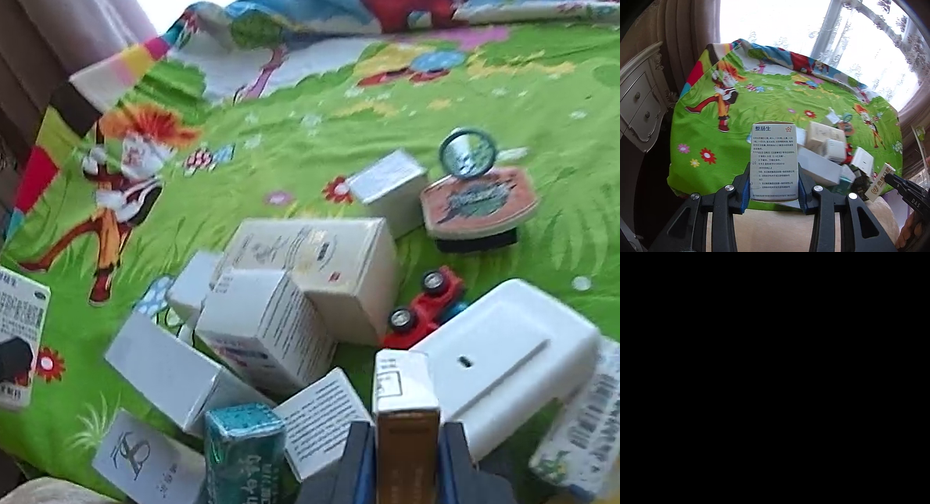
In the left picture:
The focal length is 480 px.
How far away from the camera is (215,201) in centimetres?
43.3

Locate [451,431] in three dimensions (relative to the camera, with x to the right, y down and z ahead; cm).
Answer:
(3.3, 4.2, 10.5)

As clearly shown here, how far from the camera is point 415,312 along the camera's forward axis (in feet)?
0.752

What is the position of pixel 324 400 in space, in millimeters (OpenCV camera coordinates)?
(5, 67, 211)

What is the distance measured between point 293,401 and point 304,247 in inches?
3.39

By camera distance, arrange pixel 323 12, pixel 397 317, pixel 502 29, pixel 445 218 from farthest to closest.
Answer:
pixel 323 12 > pixel 502 29 > pixel 445 218 > pixel 397 317

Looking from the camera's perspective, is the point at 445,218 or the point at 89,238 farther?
the point at 89,238

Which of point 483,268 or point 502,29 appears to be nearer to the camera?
point 483,268

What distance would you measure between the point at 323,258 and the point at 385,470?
155 mm

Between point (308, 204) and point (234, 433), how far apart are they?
22.0 centimetres

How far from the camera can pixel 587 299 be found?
230 millimetres

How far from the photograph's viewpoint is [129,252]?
0.441 m

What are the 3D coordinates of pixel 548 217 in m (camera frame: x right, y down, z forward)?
(0.148, -0.025, 0.276)

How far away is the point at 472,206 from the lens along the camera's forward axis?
268 millimetres

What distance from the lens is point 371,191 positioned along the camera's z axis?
29.1 centimetres

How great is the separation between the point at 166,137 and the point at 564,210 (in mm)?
448

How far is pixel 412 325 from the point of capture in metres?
0.225

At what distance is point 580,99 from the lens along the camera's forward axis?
1.137 ft

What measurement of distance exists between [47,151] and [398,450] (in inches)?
19.50

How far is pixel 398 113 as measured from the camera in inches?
16.50

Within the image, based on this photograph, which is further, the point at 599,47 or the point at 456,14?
the point at 456,14

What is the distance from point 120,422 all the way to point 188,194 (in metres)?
0.254

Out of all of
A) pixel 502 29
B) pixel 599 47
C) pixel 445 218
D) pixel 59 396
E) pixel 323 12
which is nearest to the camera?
pixel 445 218
